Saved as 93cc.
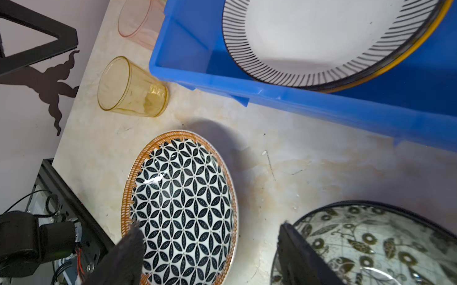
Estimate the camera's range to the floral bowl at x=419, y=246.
5.7 inches.
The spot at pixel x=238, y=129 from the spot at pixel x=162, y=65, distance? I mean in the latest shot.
5.0 inches.
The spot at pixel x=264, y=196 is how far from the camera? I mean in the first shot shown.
10.1 inches.
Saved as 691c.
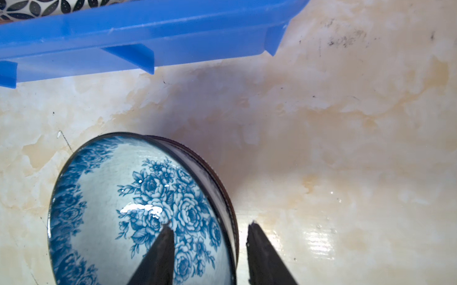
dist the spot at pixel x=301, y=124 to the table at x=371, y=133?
1.9 inches.
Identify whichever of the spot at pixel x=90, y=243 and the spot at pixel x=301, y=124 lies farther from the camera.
The spot at pixel x=301, y=124.
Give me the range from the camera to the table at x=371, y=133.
6.5 inches.
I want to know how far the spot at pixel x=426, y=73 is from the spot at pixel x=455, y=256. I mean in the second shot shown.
4.7 inches.
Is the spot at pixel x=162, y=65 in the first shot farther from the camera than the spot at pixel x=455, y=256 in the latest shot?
Yes.
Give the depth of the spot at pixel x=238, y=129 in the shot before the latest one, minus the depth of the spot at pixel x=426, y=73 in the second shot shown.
5.0 inches.
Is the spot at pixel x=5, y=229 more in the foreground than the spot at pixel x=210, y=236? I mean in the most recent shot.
No.
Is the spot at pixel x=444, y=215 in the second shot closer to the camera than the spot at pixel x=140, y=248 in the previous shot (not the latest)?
No.
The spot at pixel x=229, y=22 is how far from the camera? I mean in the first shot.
10.1 inches.
